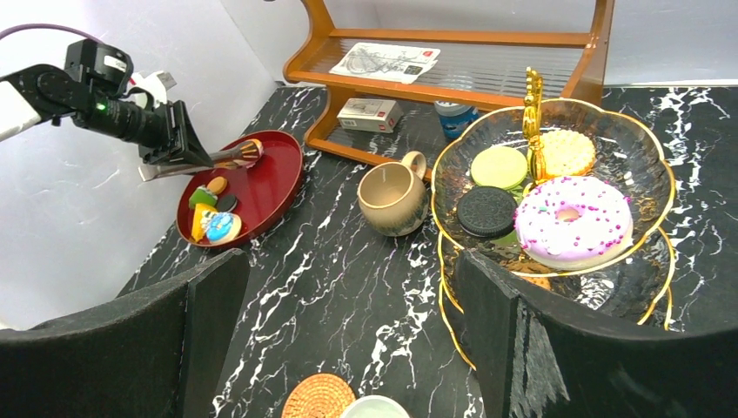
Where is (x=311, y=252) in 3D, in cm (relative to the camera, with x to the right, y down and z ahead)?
(-9.7, 6.7, 63.4)

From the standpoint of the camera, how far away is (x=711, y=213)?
1.455ft

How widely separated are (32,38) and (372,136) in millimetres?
596

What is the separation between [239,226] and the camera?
0.709m

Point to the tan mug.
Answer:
[392,198]

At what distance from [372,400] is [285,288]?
0.290 metres

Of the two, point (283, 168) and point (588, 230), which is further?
point (283, 168)

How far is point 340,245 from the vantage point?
620mm

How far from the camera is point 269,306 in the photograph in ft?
1.971

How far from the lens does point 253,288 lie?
635 millimetres

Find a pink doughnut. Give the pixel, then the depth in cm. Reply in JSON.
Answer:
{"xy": [570, 222], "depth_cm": 23.2}

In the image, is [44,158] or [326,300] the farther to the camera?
[44,158]

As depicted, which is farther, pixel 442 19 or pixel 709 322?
pixel 442 19

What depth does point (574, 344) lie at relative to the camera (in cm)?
6.7

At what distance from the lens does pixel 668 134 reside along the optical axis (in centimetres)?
52.2

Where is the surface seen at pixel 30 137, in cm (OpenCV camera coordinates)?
(-57.9, -13.0, 63.8)

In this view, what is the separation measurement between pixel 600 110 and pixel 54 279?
2.958 ft

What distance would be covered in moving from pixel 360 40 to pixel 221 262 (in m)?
0.637

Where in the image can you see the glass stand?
[635, 144]

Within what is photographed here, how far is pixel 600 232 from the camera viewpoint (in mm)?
221
